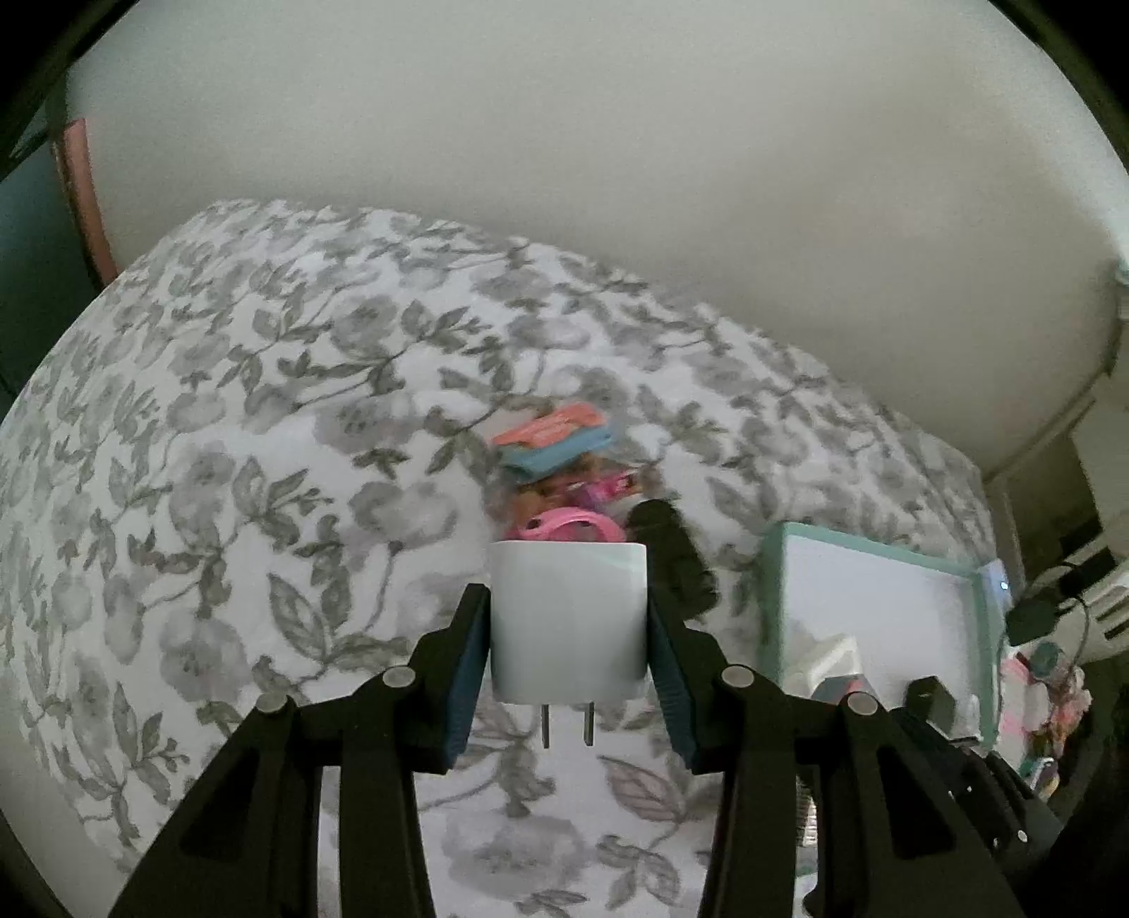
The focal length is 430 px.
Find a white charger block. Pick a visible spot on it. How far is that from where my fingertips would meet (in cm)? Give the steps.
Where the fingertips would meet: pixel (561, 598), depth ~ 13.1 cm
White charger block: pixel (566, 604), depth ~ 10.6 cm
Forward = object depth - fingertip depth = 10.6 - 13.1 = -2.5 cm
Right of the fingertips ~ 0.1 cm
Down from the fingertips ~ -0.5 cm
Straight-line distance = sqrt(forward**2 + right**2 + down**2) = sqrt((-2.5)**2 + 0.1**2 + (-0.5)**2) = 2.6 cm
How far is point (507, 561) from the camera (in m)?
0.109
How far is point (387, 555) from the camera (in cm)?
23.7
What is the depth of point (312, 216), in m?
0.413
